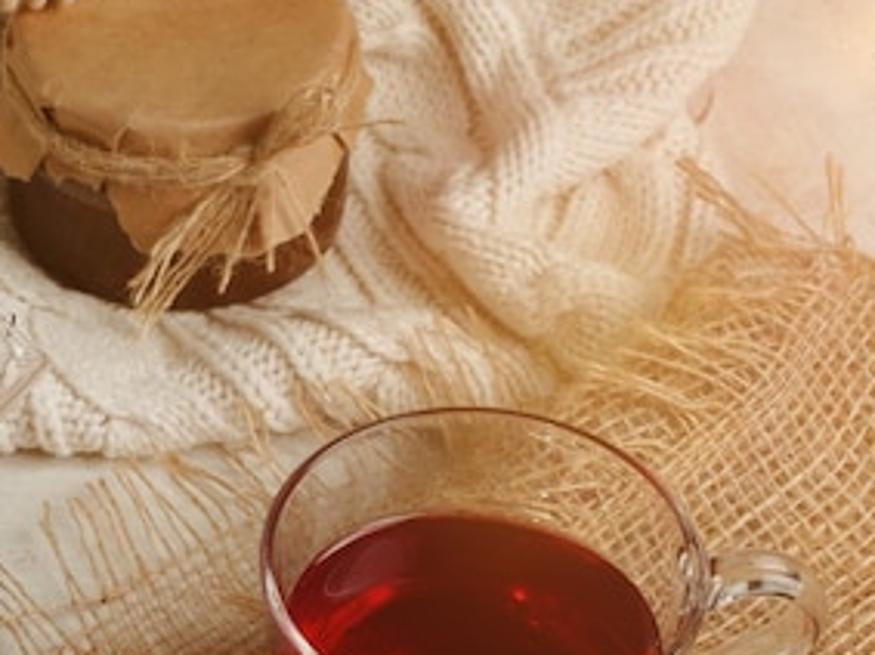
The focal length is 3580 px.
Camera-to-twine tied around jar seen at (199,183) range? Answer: around 88.8 centimeters
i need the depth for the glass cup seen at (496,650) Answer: around 78.7 centimeters
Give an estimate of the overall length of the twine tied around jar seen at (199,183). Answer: around 8.3 centimeters
